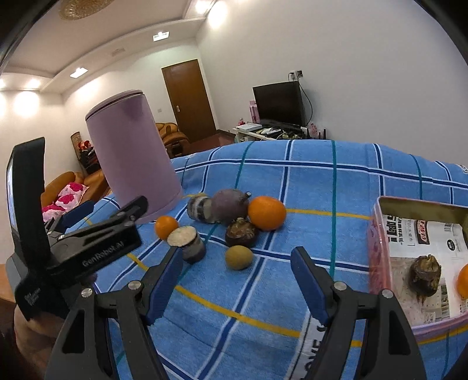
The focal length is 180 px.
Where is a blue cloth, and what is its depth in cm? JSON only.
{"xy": [199, 342], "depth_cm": 12.0}
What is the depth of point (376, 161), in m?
0.21
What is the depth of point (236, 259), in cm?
17.7
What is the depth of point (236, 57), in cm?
207.3
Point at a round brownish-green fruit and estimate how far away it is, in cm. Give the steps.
Location: (239, 257)
Edges: (225, 257), (253, 257)
Span in pixels = 253 − 225 = 28 px
True span ≈ 3.0 cm
Distance from the camera = focal length × true span / span in pixels = 180 × 3.0 / 28 = 19.3 cm
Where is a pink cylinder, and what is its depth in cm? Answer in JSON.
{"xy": [130, 150], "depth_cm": 24.4}
